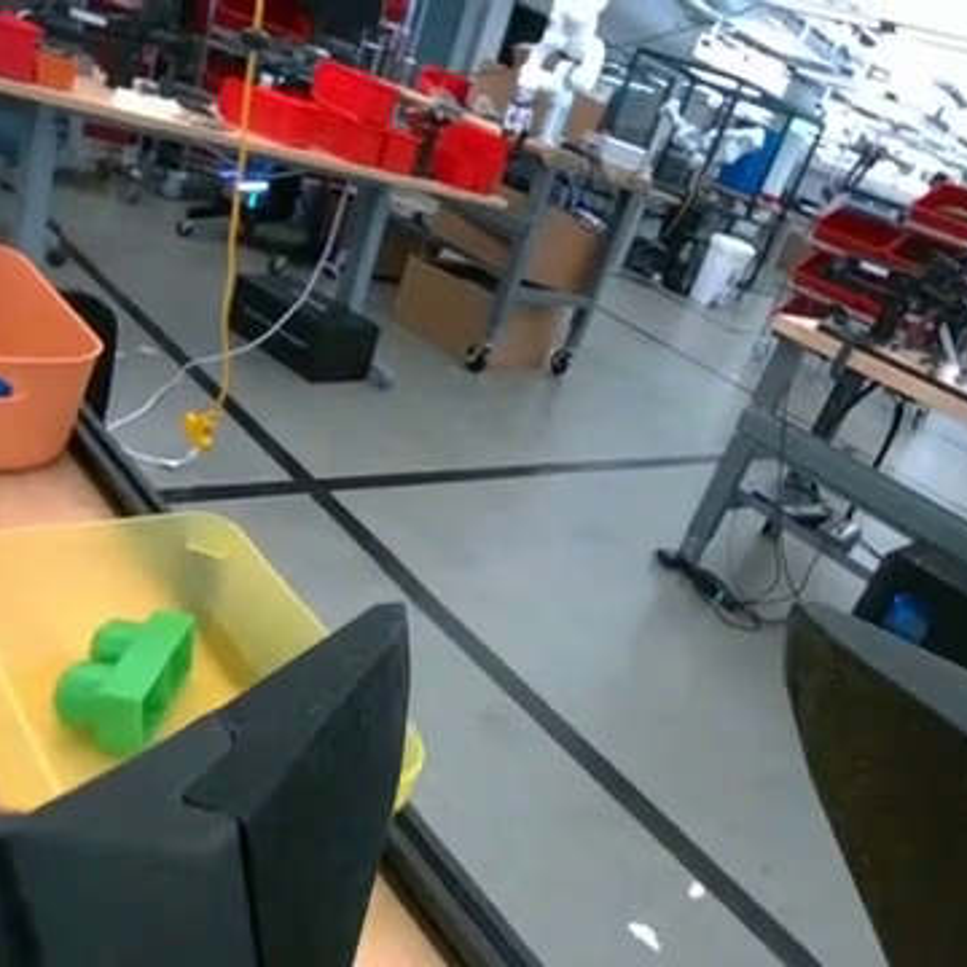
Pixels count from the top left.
If you cut the photo in half but wanted to keep the green block at x=116, y=688, which half would you keep, right or left?
Left
One statement says the green block at x=116, y=688 is right of the image centre; another says it is left. Which should be rejected, the first or the second?
The first
